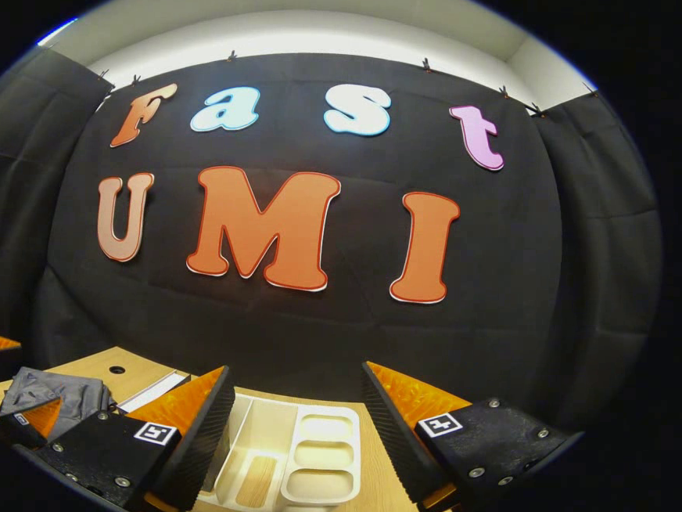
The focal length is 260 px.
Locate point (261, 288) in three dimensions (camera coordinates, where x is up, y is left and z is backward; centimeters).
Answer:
(-9.0, 19.1, -58.7)

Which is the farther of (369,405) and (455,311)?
(455,311)

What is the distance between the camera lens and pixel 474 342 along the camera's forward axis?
622mm

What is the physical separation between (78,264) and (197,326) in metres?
0.64

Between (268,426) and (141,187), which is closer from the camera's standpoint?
(268,426)

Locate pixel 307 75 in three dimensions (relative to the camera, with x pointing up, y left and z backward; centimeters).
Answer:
(62.7, 5.9, -58.0)

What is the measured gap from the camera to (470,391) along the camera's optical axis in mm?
636

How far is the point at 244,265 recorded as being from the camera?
576 millimetres

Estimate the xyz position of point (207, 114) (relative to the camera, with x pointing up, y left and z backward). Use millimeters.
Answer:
(493, 368, -565)

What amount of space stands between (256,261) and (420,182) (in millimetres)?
464

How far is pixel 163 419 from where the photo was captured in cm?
6.5

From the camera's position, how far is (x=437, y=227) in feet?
1.95

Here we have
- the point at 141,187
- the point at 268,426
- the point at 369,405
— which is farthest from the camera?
the point at 141,187

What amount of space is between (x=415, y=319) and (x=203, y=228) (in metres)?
0.60

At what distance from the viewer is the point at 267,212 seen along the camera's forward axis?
571 mm

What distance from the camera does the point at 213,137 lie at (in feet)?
1.86

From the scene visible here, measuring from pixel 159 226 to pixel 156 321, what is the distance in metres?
0.33

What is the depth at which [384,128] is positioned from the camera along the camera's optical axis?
1.922 feet

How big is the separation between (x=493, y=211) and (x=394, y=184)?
1.006ft

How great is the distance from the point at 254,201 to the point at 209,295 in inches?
11.87

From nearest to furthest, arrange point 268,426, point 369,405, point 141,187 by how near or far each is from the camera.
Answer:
point 369,405 < point 268,426 < point 141,187

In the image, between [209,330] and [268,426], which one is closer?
[268,426]

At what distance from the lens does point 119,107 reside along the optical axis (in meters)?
0.54
